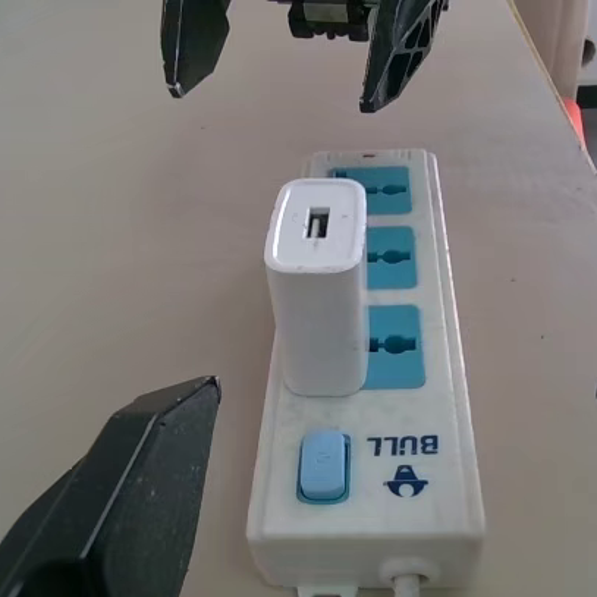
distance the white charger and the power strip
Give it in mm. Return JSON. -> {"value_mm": 46}
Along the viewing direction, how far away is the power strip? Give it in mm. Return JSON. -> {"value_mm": 141}
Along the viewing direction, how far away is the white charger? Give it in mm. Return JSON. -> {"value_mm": 132}
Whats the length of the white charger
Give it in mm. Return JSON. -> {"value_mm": 57}
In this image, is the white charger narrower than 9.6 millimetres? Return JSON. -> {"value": false}
